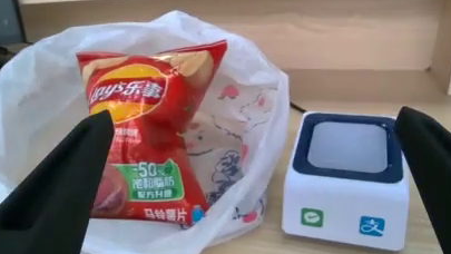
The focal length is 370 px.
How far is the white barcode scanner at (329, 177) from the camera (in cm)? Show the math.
True span ≈ 9.0 cm
Opposite edges: (286, 173), (407, 185)
Apparent span = √((407 - 286)² + (185 - 173)²) = 122 px
Distance = focal length · true span / apparent span = 370 · 9.0 / 122 = 27.3 cm
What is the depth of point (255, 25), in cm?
62.6
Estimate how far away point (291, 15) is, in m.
0.603
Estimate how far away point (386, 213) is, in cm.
27.4
